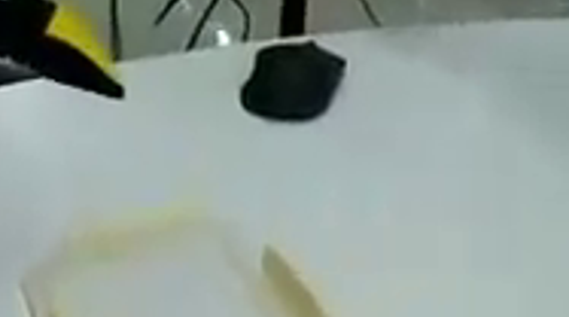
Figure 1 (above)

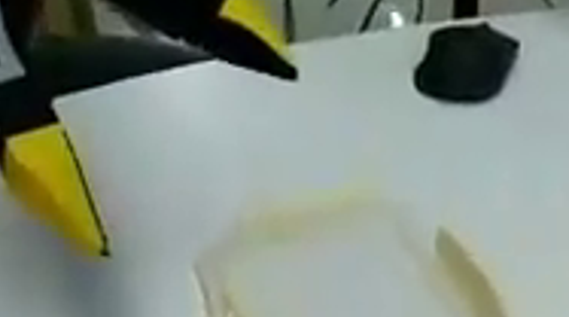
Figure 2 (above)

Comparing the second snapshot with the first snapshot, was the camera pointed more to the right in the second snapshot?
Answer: no
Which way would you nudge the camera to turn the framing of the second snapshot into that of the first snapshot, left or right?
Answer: right
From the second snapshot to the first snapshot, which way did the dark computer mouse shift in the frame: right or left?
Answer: left
